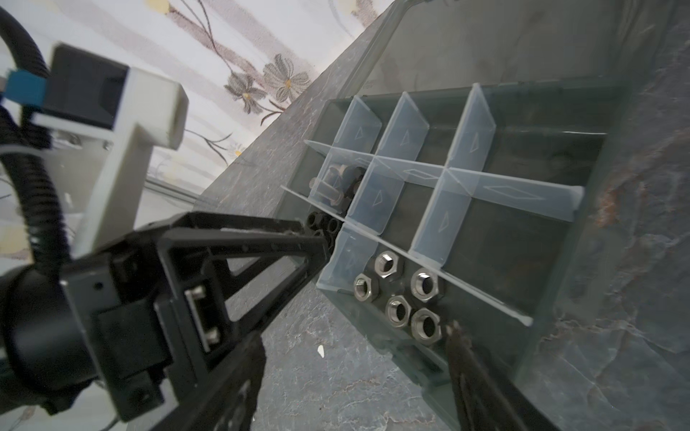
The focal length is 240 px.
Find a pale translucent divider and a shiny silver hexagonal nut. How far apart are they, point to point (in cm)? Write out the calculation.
Pale translucent divider: pixel (406, 132), depth ≈ 23.9 cm
Shiny silver hexagonal nut: pixel (365, 286), depth ≈ 24.5 cm
Offset in the image plane ≈ 14.8 cm
Depth offset = 24.5 - 23.9 = 0.6 cm
Distance = √(offset in the image plane² + depth offset²) = √(14.8² + 0.6²) = 14.8 cm
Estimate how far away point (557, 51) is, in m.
0.20
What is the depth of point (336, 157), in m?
0.28
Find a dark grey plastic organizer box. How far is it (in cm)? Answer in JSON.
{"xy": [478, 160], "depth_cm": 19.8}
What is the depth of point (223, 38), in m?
0.48
